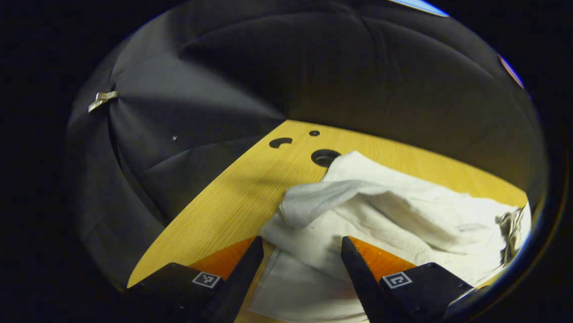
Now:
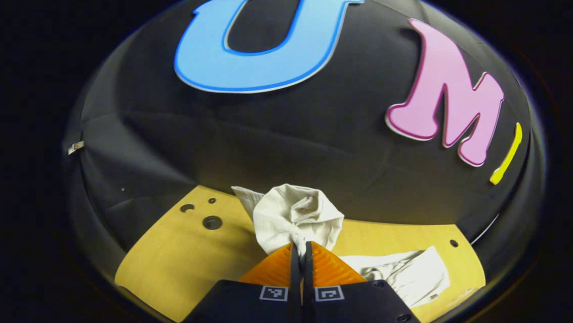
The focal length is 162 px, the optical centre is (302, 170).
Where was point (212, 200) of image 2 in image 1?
[314, 133]
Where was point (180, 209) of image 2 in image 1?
[270, 145]
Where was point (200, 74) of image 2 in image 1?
out of view
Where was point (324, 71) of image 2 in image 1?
out of view
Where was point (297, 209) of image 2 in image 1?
moved
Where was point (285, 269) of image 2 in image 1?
on the gripper
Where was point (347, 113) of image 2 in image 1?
out of view
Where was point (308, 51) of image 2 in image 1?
out of view
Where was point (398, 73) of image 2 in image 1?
out of view
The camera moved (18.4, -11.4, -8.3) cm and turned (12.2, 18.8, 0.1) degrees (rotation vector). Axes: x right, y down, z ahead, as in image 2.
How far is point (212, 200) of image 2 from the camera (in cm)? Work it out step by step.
Match in image 1: (314, 133)
Lens distortion: too large to triangulate
Depth by eye ≈ 41.9 cm
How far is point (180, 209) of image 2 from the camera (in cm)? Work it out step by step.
Match in image 1: (270, 145)
Lens distortion: too large to triangulate
Depth by eye ≈ 35.0 cm
